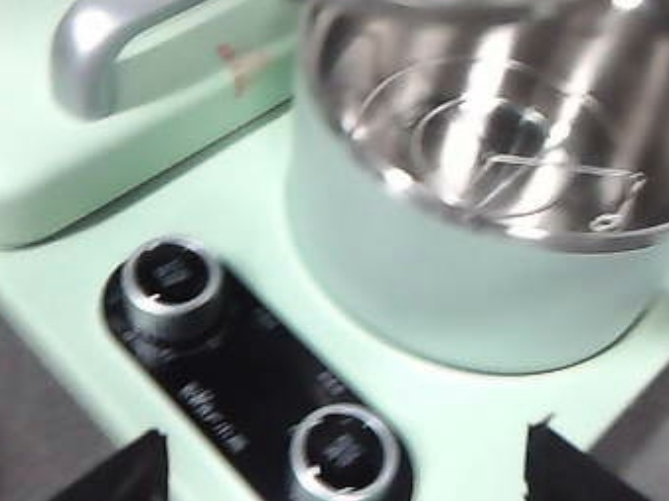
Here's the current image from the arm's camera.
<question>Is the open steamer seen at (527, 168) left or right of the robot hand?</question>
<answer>right</answer>
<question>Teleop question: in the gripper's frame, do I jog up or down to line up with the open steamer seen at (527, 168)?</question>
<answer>down</answer>
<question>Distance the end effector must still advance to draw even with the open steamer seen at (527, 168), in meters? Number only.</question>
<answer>0.237</answer>
